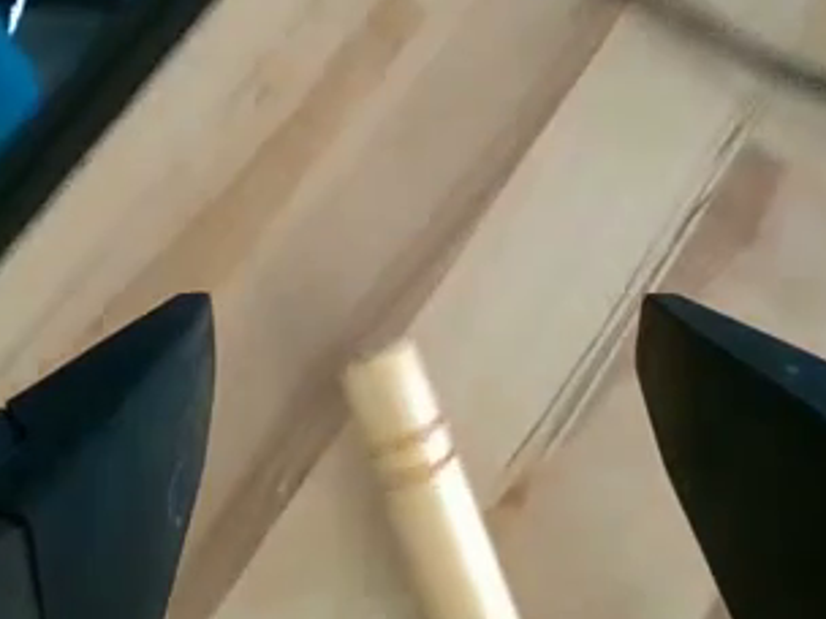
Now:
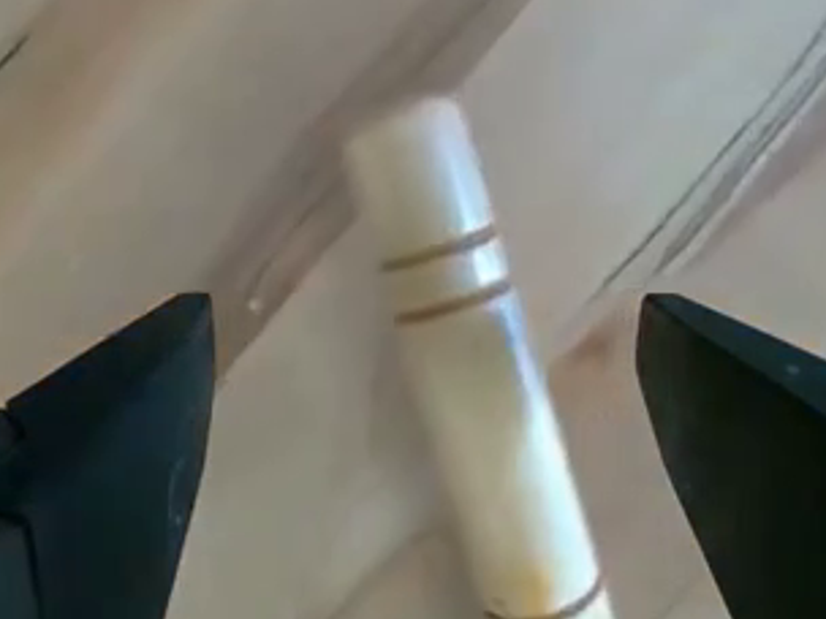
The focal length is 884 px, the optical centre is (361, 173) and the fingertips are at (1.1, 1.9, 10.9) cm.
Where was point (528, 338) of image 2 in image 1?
[470, 490]
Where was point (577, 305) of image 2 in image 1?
[497, 472]
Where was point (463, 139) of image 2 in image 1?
[418, 363]
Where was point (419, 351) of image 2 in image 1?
[400, 508]
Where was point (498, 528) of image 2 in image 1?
out of view
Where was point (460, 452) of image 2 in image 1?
[432, 569]
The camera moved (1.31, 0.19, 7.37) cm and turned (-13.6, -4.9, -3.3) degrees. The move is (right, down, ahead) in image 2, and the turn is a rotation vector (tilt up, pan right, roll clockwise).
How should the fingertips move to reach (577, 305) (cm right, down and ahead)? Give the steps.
In image 1: (497, 472)
Lens distortion: small
With the camera's turn undone = (497, 472) rotated by (13.6, 4.9, 3.3) degrees = (556, 264)
Disparity in y = 264 - 305 = -41 px
Pixels from centre = 264 - 173 = 91 px
Depth = (focal length * move down - pixels from centre * move ahead) / disparity = (884 * 0.19 - 91 * 7.37) / (-41) = (167.96 - 670.67) / (-41) = -502.71 / (-41) = 12.3 cm
Right of the camera = (x - centre x) * depth / focal length = (577 - 361) * 12.3 / 884 = 3.0 cm
Down from the camera = (y - centre y) * depth / focal length = (305 - 173) * 12.3 / 884 = 1.8 cm
Offset = (right, down, depth) - fingertips = (3.0, 1.8, 12.3) - (1.1, 1.9, 10.9) = (1.9, -0.1, 1.4) cm
If I closed now, would that point be between the fingertips? maybe
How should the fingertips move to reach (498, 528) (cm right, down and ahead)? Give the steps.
In image 1: out of view, so can't triangulate
Depth by eye: about 12.0 cm
Right of the camera = (x - centre x) * depth / focal length = (498 - 361) * 12.0 / 884 = 1.9 cm
Down from the camera = (y - centre y) * depth / focal length = (528 - 173) * 12.0 / 884 = 4.8 cm
Offset = (right, down, depth) - fingertips = (1.9, 4.8, 12.0) - (1.1, 1.9, 10.9) = (0.8, 2.9, 1.1) cm
If I closed now, would that point be between the fingertips? no
